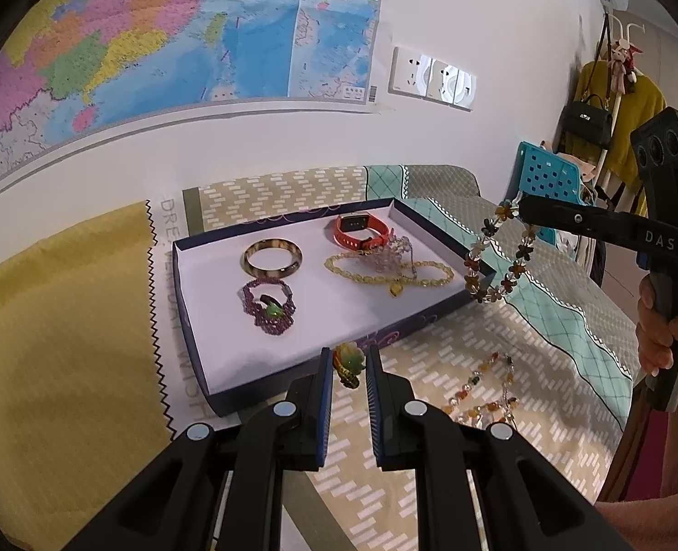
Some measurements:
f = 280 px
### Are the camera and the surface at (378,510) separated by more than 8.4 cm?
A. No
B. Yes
B. Yes

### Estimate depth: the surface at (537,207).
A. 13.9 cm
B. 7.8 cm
A. 13.9 cm

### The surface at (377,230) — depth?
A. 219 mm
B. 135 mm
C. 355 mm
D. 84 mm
C. 355 mm

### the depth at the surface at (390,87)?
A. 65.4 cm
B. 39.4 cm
B. 39.4 cm

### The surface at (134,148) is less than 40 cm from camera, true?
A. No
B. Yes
B. Yes

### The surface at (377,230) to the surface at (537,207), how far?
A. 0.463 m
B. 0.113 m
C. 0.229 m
C. 0.229 m

